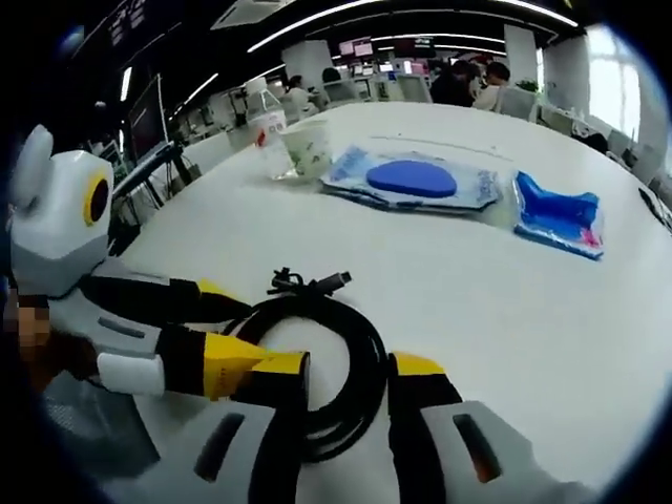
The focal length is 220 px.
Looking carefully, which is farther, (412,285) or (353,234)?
(353,234)

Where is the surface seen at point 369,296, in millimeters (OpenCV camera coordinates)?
(17, 29, 156)

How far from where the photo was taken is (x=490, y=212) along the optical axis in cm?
19.6

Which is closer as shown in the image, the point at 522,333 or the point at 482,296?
the point at 522,333

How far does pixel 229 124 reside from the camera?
3.957 meters

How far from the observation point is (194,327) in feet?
0.516

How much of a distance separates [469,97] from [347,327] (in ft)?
6.995

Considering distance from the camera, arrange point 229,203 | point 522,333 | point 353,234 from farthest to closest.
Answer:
point 229,203 → point 353,234 → point 522,333

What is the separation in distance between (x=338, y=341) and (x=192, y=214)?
1.199 feet

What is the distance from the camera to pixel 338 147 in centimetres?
40.3

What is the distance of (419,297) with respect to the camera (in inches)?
5.81

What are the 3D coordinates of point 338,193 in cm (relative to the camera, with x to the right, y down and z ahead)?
(-0.9, -7.7, 26.5)

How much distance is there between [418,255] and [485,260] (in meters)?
0.059

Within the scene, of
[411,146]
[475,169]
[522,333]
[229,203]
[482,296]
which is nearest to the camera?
[522,333]

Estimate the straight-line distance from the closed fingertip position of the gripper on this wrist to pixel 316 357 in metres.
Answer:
0.031

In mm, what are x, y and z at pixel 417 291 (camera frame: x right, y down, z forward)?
(51, 25, 151)

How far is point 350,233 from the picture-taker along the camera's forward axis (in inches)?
8.19

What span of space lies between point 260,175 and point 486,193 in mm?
369

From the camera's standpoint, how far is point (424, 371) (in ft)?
0.286

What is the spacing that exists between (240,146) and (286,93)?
2.157 metres

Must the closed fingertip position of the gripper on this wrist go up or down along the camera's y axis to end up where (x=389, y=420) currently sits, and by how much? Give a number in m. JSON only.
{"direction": "down", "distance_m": 0.034}

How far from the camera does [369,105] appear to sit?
2.664ft

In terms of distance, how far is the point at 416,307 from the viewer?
0.143m

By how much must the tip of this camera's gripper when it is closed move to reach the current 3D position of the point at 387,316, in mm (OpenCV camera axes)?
(17, -15, 15)

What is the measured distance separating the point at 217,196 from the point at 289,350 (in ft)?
1.147

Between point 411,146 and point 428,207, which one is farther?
point 411,146

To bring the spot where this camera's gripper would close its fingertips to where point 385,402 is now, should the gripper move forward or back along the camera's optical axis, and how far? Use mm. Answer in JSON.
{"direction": "back", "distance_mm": 25}
